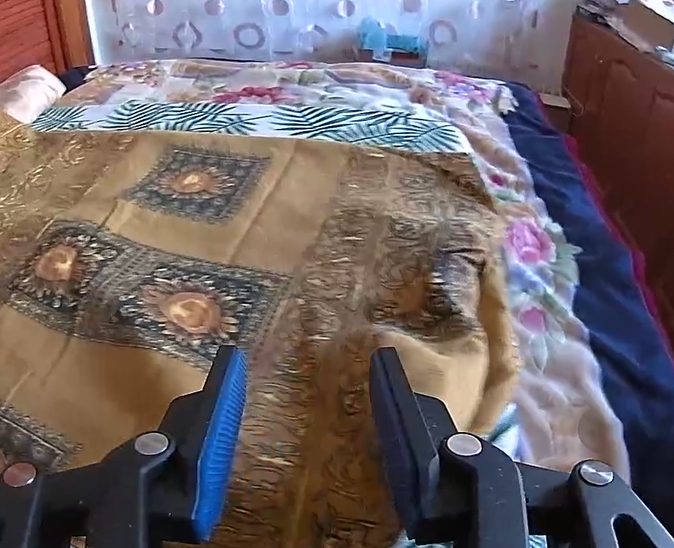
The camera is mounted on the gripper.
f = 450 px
Q1. depth from camera for the point at 418,56
Reply in plain English.
A1. 1736 millimetres from the camera.

Q2. Tell me how far into the scene the point at 664,81 sits, measured from the camera. Reply in plain English.
A2. The camera is 1066 millimetres from the point at 664,81.

Q3. what depth is the point at 124,476 at
Reply in plain English.
A3. Around 67 millimetres.

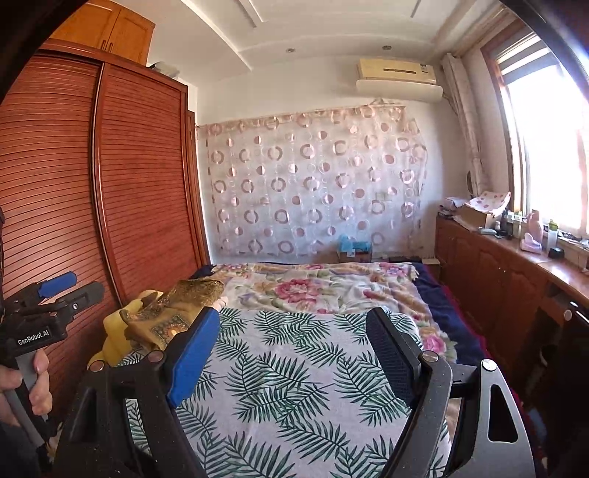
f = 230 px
Q4. depth from camera for the point at 458,138
Reply in plain English.
A4. 1635 millimetres from the camera.

Q5. Tell me how far into the scene the point at 304,199 sits, measured from the camera. Reply in plain English.
A5. The camera is 2096 millimetres from the point at 304,199.

Q6. what depth is the point at 250,112 at
Reply in plain English.
A6. Around 1928 millimetres.

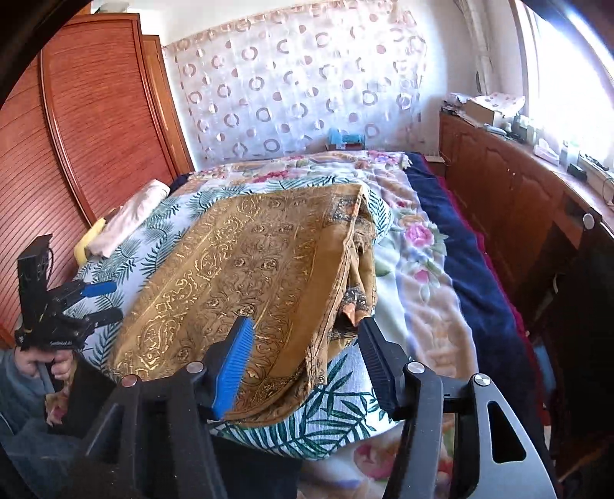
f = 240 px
Q7. depth from camera for the point at 412,160
Reply in plain English.
A7. 1189 millimetres from the camera.

Q8. Tell me how far into the scene the point at 261,78 sits, measured from the camera. Reply in plain English.
A8. The camera is 1532 millimetres from the point at 261,78.

Q9. what depth is the point at 294,151 at
Reply in plain English.
A9. Around 1981 millimetres.

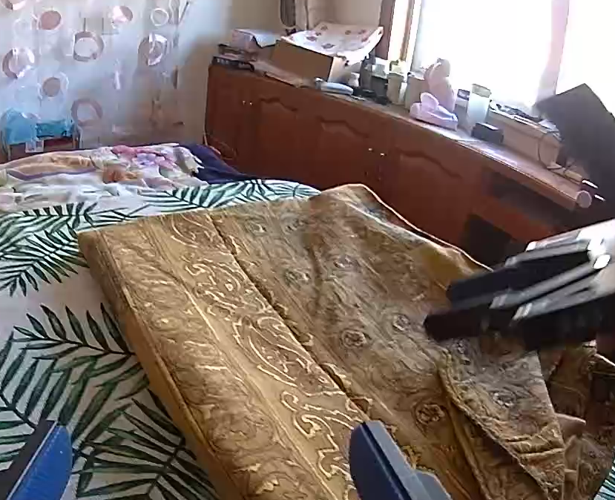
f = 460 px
Q10. depth from camera for the point at 269,318
Reply in plain English.
A10. 270 millimetres from the camera.

Q11. Tell me how far into the scene the point at 436,162 sits, measured from the camera. Reply in plain English.
A11. The camera is 1385 millimetres from the point at 436,162.

Q12. what depth is the point at 292,484 at
Reply in plain English.
A12. Around 155 millimetres.

